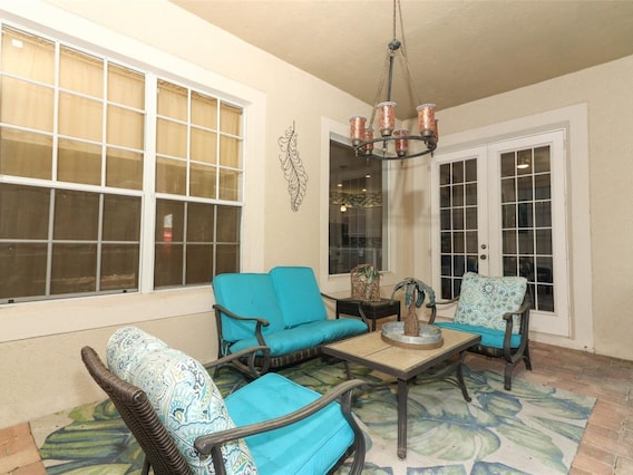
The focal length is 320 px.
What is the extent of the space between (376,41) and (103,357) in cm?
377

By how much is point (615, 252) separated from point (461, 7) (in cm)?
309

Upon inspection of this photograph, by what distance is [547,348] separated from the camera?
12.6 feet

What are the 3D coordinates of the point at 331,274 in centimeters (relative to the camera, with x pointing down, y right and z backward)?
(50, 20, -429)

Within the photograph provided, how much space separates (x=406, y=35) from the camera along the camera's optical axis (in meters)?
3.19

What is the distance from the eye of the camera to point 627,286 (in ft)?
11.4

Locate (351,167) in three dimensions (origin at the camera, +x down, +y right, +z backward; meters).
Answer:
(-1.02, 0.52, -4.71)

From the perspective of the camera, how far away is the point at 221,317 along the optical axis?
111 inches

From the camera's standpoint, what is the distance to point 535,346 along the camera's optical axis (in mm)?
3944

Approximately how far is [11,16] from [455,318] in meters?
4.43

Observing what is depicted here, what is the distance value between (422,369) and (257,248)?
6.88 feet

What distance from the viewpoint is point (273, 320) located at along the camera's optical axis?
10.1 feet

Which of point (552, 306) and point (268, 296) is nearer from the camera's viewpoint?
point (268, 296)

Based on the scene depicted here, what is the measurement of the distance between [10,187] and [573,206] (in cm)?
542

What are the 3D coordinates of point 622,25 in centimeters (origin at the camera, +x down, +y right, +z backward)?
(-201, 290, -302)

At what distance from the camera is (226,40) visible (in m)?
3.22

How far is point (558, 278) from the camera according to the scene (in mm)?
4003

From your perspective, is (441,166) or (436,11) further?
(441,166)

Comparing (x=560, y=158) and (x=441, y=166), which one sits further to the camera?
(x=441, y=166)

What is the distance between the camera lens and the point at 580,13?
287 cm

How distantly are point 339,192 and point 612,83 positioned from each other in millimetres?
3340

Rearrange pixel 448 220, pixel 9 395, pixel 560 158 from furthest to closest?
pixel 448 220 → pixel 560 158 → pixel 9 395

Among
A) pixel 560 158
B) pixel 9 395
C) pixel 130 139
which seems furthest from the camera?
pixel 560 158
